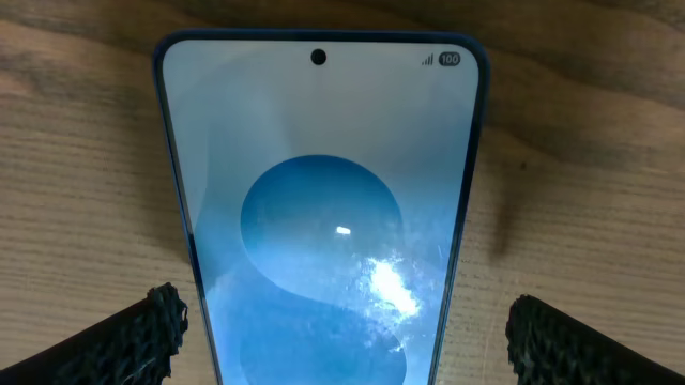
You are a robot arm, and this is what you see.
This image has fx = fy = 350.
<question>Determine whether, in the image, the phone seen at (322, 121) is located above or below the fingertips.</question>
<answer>above</answer>
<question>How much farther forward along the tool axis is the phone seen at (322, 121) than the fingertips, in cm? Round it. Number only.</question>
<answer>1</answer>
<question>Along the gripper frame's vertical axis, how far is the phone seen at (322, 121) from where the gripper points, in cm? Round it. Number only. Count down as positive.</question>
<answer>-5</answer>
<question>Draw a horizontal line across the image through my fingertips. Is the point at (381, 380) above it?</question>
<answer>no</answer>
